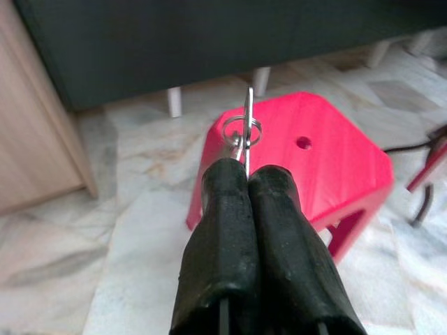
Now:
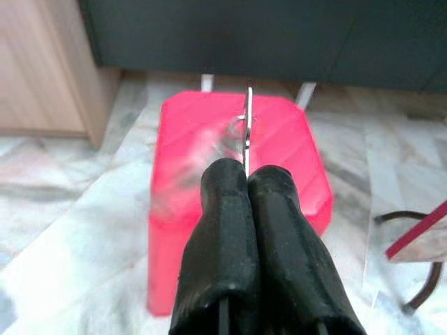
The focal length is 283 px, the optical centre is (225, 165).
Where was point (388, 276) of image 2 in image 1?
[391, 204]
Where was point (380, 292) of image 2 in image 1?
[392, 219]
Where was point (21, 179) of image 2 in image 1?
[31, 260]
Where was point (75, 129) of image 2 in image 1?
[71, 185]
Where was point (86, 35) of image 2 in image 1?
[51, 83]
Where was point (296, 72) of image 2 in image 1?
[259, 60]
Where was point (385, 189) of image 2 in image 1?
hidden
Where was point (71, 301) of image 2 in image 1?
out of view
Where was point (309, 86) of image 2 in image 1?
[264, 71]
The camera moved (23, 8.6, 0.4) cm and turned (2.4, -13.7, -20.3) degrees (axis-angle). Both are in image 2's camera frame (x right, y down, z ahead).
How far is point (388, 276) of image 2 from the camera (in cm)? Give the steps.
Same point in image 1: (391, 204)
Lens distortion: small
Without the rotation = (391, 204) rotated by (-2.4, 13.7, 20.3) degrees = (467, 305)
Parallax in x = 467 - 388 = 79 px
Pixels from centre = 467 - 225 = 242 px
Depth = (focal length * move right - pixels from centre * move ahead) / parallax = (283 * 23 - 242 * 0.4) / 79 = (6509 - 96.8) / 79 = 6412.2 / 79 = 81.2 cm
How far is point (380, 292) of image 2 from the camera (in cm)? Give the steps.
Same point in image 1: (392, 219)
Lens distortion: small
Without the rotation = (392, 219) rotated by (-2.4, 13.7, 20.3) degrees = (462, 322)
Parallax in x = 462 - 380 = 82 px
Pixels from centre = 462 - 225 = 237 px
Depth = (focal length * move right - pixels from centre * move ahead) / parallax = (283 * 23 - 237 * 0.4) / 82 = (6509 - 94.8) / 82 = 6414.2 / 82 = 78.2 cm
